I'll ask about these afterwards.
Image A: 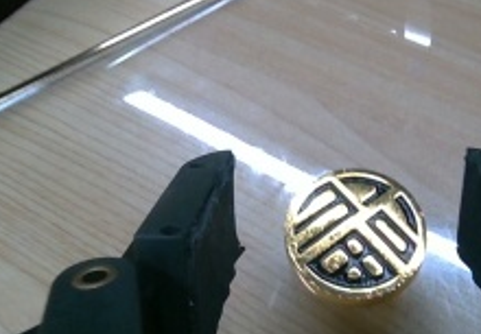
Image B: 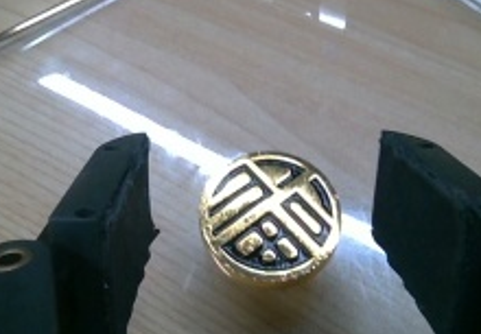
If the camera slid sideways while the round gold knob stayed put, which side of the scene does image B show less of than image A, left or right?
Left

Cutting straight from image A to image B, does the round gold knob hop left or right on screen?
Left

